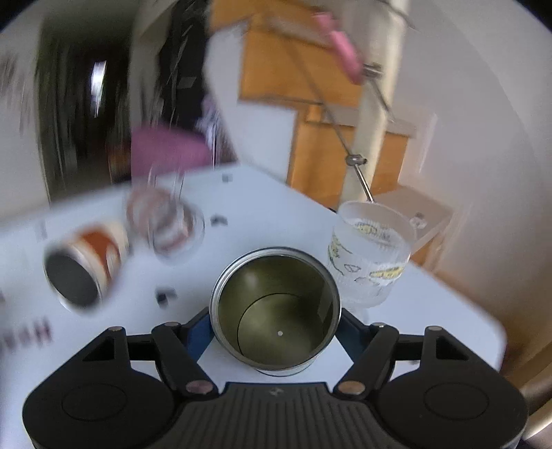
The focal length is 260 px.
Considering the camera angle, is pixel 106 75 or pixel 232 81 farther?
pixel 106 75

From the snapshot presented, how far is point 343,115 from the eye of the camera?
1.674 feet

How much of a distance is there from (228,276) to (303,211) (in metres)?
0.352

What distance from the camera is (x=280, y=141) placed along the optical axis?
55.2 cm

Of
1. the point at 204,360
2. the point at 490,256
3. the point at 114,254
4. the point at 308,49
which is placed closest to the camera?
the point at 204,360

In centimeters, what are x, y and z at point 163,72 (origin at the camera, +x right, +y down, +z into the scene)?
(-49.7, -79.4, 85.7)

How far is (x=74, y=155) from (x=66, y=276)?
164.71 inches

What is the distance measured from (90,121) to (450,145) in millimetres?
4626

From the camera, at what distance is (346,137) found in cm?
57.7

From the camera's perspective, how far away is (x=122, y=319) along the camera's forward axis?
0.235 m

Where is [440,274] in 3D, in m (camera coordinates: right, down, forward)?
(0.653, 0.091, 0.870)

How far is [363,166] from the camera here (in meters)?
0.445

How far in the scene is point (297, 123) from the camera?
19.32 inches

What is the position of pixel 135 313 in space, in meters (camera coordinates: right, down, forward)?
(-0.153, 0.067, 0.246)

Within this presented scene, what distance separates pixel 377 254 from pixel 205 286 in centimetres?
19.8

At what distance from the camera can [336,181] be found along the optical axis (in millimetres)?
662

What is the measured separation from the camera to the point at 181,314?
0.841 feet

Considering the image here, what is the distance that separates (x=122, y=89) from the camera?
302.4 cm

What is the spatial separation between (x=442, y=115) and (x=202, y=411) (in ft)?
3.371

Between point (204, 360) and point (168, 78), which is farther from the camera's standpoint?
point (168, 78)

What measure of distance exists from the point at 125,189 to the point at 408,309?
0.578 meters

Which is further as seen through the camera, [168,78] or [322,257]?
[168,78]

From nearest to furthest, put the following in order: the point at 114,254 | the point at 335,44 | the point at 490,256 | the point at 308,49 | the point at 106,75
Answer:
1. the point at 114,254
2. the point at 335,44
3. the point at 308,49
4. the point at 490,256
5. the point at 106,75
